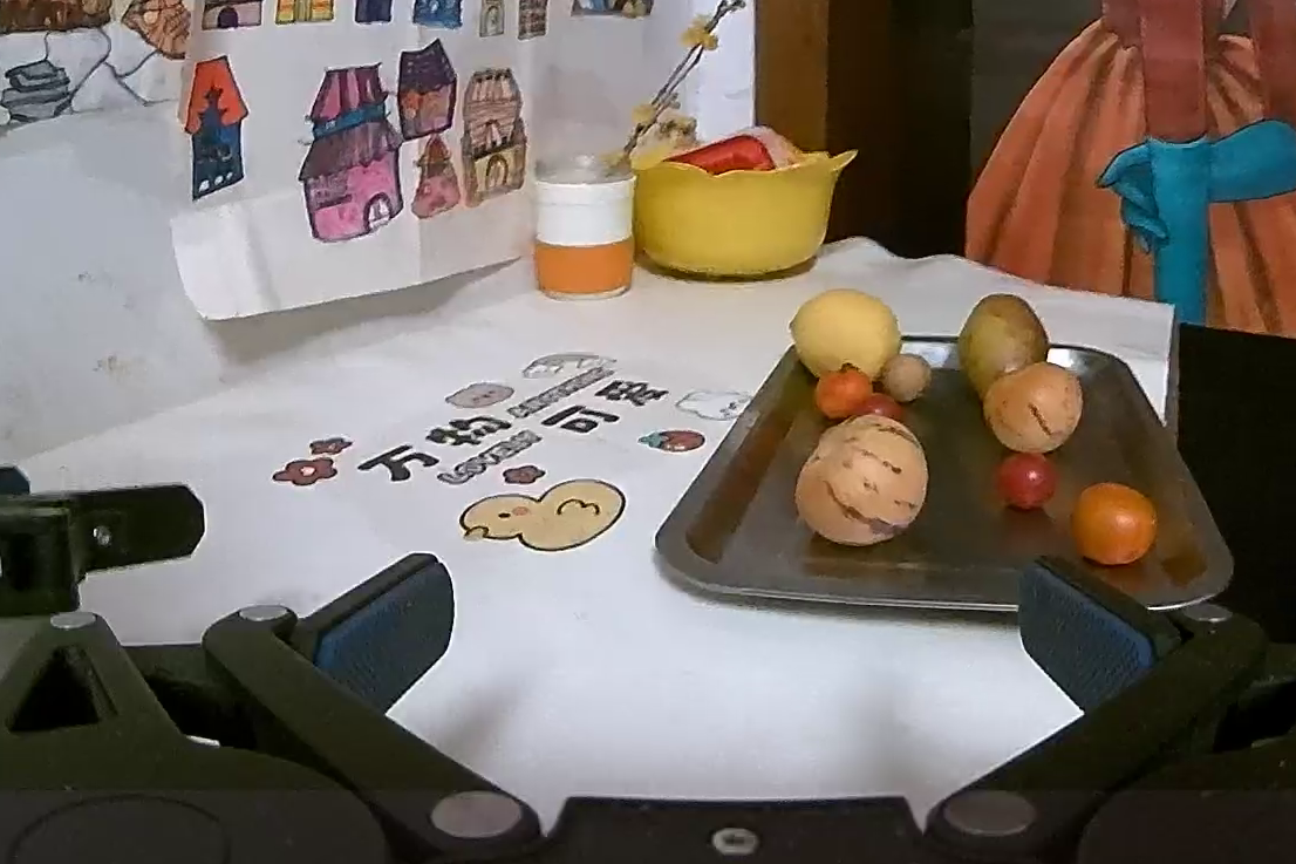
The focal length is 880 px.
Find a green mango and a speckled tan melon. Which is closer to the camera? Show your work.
Green mango: at (1004, 338), depth ≈ 45.5 cm
Speckled tan melon: at (861, 478), depth ≈ 30.4 cm
Comparison: 30.4 < 45.5
Closer to the camera: speckled tan melon
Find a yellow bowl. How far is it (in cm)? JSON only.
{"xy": [735, 218], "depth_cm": 70.3}
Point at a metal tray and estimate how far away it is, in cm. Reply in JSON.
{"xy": [1137, 412], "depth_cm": 40.5}
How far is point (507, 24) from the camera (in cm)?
63.5
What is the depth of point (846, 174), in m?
0.92
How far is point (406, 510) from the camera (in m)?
0.35
